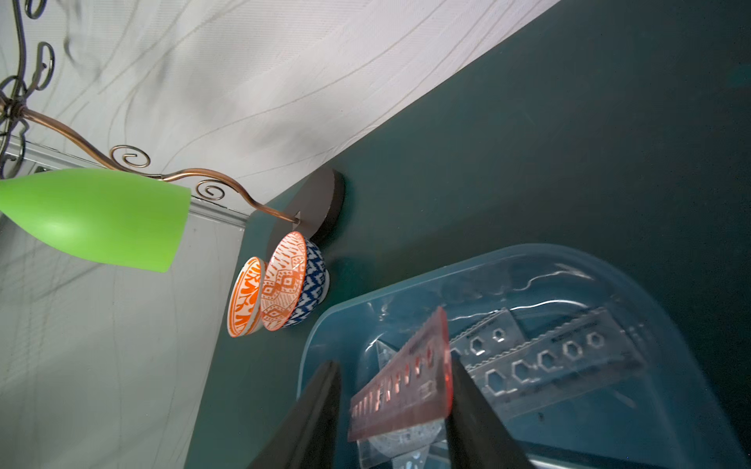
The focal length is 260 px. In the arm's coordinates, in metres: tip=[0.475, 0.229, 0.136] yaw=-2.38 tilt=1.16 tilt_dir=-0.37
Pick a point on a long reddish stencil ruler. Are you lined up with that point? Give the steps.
Long reddish stencil ruler: pixel (400, 390)
Where the gripper would land, going straight down: (412, 384)
Offset right in the image ~ -0.011 m
Offset up in the image ~ -0.002 m
Image right, in the arm's axes = (cos(yaw), sin(yaw)) = (cos(-2.38), sin(-2.38)) = (-0.724, -0.690)
Image up, in the arm's axes = (-sin(yaw), cos(yaw)) = (0.690, -0.724)
Move = offset right * image right + offset up * image up = -0.011 * (-0.724, -0.690) + (-0.002) * (0.690, -0.724) = (0.007, 0.009) m
Target = tip + move = (0.475, 0.229) + (0.007, 0.009) = (0.482, 0.238) m
Distance to move = sqrt(0.007**2 + 0.009**2) = 0.011 m
Lined up (within 0.02 m)? 0.011 < 0.02, so yes
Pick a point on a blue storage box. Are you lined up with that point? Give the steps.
Blue storage box: pixel (366, 300)
Where the gripper would land, going straight down: (412, 384)
Offset right in the image ~ -0.085 m
Offset up in the image ~ 0.057 m
Image right, in the arm's axes = (cos(yaw), sin(yaw)) = (cos(-2.38), sin(-2.38)) = (-0.724, -0.690)
Image up, in the arm's axes = (-sin(yaw), cos(yaw)) = (0.690, -0.724)
Move = offset right * image right + offset up * image up = -0.085 * (-0.724, -0.690) + 0.057 * (0.690, -0.724) = (0.101, 0.017) m
Target = tip + move = (0.475, 0.229) + (0.101, 0.017) = (0.576, 0.246) m
Distance to move = sqrt(0.101**2 + 0.017**2) = 0.102 m
Lined up (within 0.02 m)? 0.102 >= 0.02, so no
